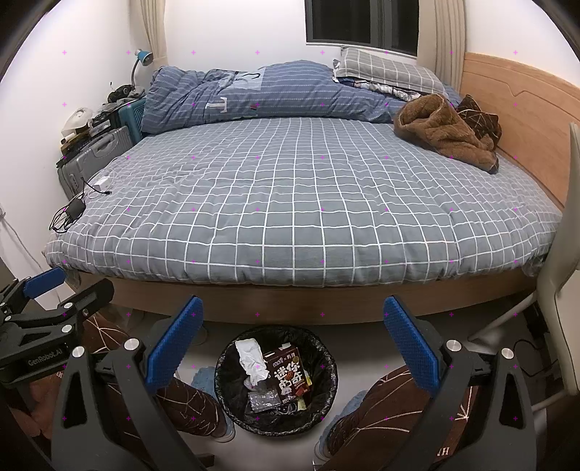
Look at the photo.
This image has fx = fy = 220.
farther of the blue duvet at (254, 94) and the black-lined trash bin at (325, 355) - the blue duvet
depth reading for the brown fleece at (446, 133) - 0.64 m
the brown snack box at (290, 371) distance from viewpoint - 0.49 m
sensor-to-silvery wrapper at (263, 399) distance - 0.49 m
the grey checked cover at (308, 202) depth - 0.42 m
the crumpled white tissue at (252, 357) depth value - 0.46 m
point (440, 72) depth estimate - 0.96 m
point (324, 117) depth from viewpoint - 1.02 m
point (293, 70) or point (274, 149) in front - point (274, 149)
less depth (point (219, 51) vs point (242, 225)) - point (242, 225)
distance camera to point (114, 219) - 0.41 m
